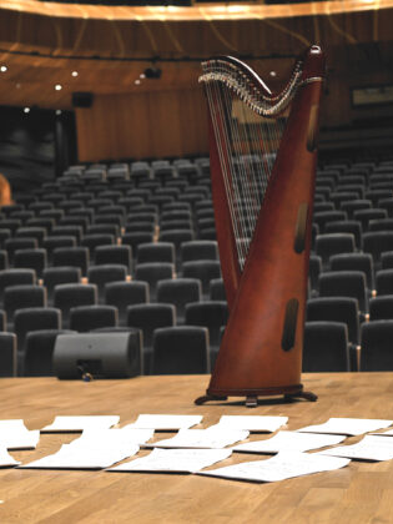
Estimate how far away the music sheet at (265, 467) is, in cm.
293.9
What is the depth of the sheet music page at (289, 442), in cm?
272.1
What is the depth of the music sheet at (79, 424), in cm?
428.5
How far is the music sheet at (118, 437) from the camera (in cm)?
287.0
